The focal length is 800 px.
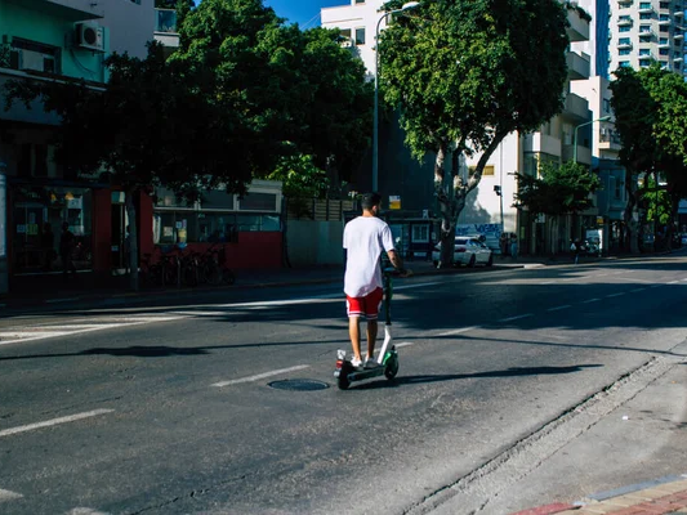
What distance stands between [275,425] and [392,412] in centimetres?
116

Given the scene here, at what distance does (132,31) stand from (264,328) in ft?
59.6

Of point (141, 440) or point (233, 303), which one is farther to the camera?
point (233, 303)

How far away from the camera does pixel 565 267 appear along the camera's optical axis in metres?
41.0

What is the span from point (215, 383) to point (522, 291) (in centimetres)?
1494

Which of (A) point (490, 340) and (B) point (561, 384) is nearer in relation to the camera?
(B) point (561, 384)

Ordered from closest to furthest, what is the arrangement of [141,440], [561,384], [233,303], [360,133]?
[141,440] < [561,384] < [233,303] < [360,133]

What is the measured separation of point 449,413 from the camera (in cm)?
718

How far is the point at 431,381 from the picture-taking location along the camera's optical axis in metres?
8.61

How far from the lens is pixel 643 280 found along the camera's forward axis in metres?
28.3

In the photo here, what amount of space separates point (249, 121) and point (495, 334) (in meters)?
11.8

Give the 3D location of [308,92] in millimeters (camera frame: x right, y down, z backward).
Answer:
(-1885, -8965, -43298)

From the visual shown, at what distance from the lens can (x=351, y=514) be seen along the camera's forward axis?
4.56m

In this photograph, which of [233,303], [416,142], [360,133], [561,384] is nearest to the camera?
[561,384]

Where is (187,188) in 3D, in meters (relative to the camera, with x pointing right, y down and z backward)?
(-4.37, -1.93, -22.37)

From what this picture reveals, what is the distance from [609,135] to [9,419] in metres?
74.8

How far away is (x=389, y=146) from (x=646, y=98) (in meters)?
20.0

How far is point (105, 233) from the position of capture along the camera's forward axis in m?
26.6

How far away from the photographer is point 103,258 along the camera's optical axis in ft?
87.1

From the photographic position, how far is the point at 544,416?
7200 millimetres

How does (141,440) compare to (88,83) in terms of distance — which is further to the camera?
(88,83)

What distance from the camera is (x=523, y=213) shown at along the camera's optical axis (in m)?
56.4

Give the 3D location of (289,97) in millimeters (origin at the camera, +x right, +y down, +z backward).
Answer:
(-2800, -8297, -41352)
